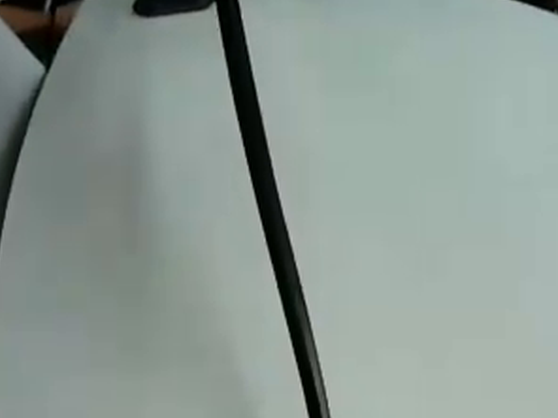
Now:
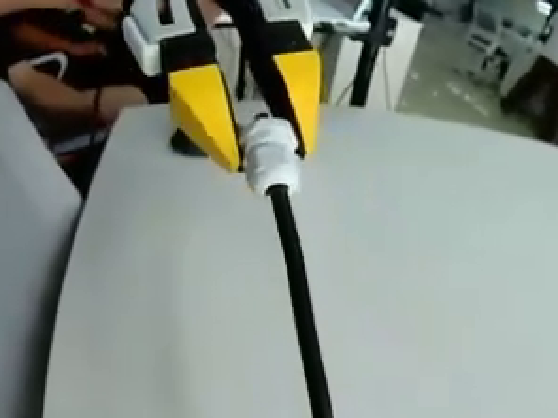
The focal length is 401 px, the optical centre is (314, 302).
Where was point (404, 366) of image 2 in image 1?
[394, 155]
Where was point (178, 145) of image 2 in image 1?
[141, 10]
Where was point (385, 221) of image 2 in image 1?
[360, 45]
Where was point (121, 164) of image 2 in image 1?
[84, 38]
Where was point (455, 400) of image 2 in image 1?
[456, 188]
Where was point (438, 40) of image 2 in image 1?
out of view
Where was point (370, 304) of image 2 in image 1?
[350, 105]
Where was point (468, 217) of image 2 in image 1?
[449, 46]
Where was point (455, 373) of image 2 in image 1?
[452, 164]
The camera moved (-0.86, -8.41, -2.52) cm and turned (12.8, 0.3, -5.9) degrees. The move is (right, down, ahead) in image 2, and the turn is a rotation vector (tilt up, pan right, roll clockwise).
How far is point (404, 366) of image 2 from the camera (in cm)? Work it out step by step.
In image 1: (394, 155)
Lens distortion: too large to triangulate
Depth ≈ 29.8 cm
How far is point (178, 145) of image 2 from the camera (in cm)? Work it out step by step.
In image 1: (141, 10)
Lens distortion: too large to triangulate
Depth ≈ 43.1 cm
